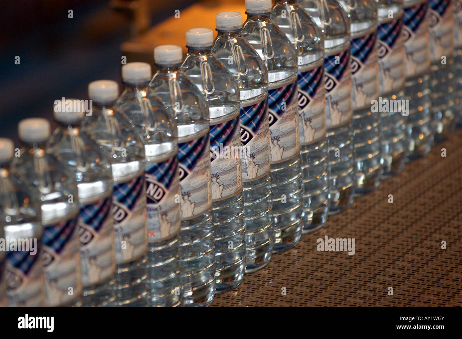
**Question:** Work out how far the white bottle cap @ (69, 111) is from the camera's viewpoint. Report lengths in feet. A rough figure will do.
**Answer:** 4 ft

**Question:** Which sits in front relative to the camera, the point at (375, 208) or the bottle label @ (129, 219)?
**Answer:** the bottle label @ (129, 219)

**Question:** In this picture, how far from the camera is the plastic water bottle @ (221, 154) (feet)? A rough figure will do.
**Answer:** 4 ft

